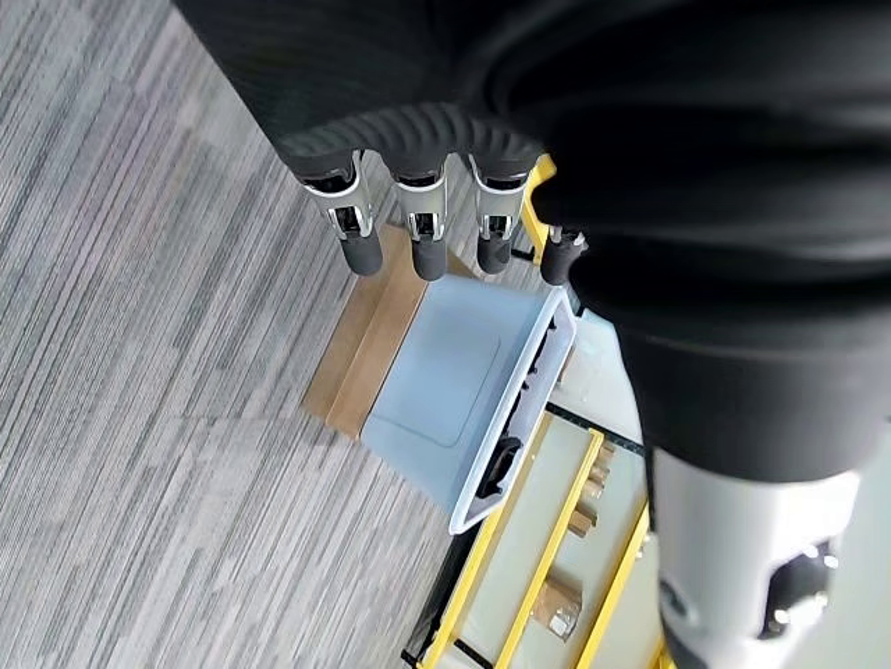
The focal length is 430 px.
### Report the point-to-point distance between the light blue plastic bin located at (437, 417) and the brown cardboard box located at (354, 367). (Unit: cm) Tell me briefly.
~20.4 cm

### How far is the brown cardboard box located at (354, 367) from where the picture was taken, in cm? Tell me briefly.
Around 87.0 cm.

